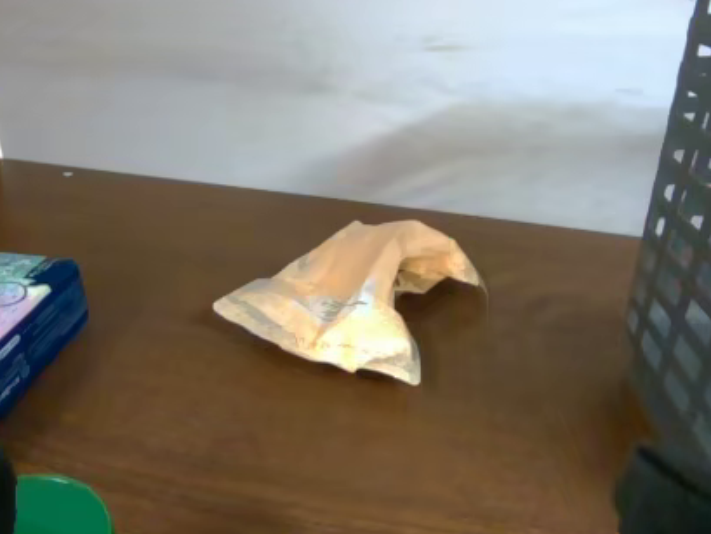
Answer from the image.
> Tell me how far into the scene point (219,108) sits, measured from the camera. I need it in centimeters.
around 61.7 centimeters
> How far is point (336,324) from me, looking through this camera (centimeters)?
around 37.4 centimeters
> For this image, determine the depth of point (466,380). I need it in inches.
around 15.1 inches
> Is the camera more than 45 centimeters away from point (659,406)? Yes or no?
no
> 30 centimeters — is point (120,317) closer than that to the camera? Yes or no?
no
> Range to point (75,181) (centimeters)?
around 64.3 centimeters
